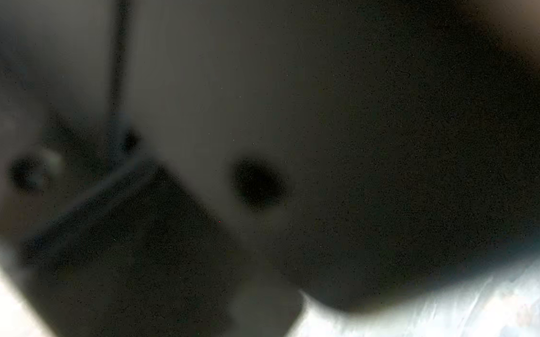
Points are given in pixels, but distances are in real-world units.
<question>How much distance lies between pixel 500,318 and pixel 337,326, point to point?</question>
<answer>The straight-line distance between pixel 500,318 and pixel 337,326 is 6.4 in.</answer>
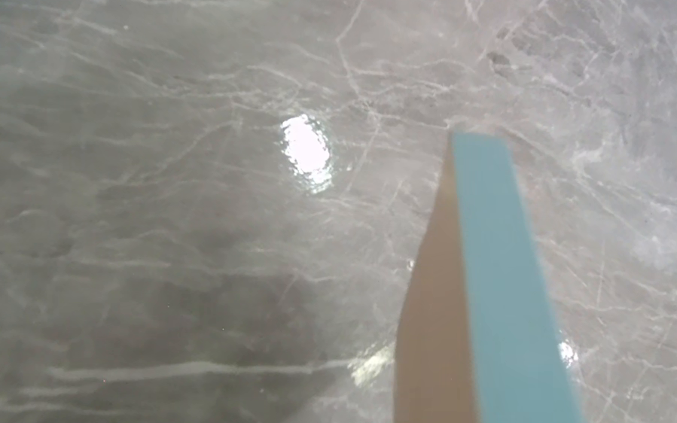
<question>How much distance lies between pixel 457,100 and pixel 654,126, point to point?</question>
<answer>The straight-line distance between pixel 457,100 and pixel 654,126 is 3.2 in.</answer>
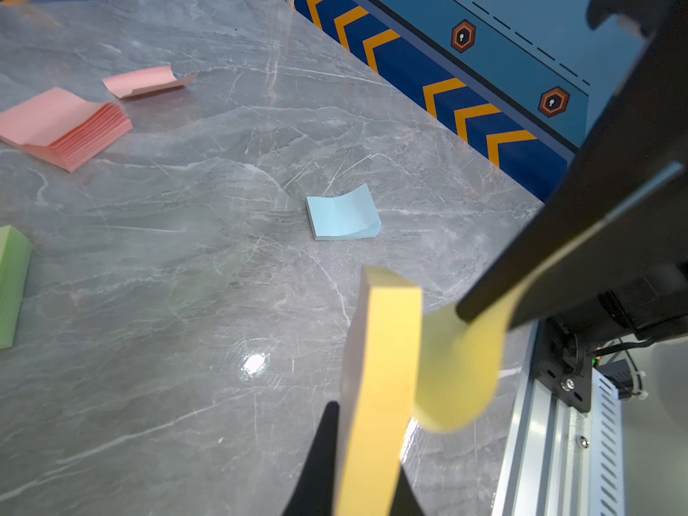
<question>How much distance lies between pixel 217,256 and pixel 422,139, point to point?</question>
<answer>The straight-line distance between pixel 217,256 and pixel 422,139 is 15.3 in.</answer>
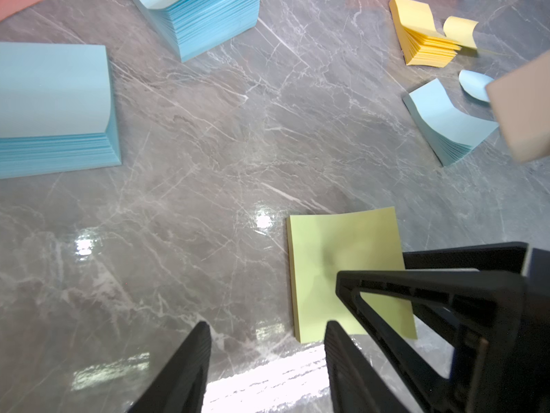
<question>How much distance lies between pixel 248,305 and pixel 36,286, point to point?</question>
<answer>The straight-line distance between pixel 248,305 and pixel 36,286 is 4.5 in.</answer>
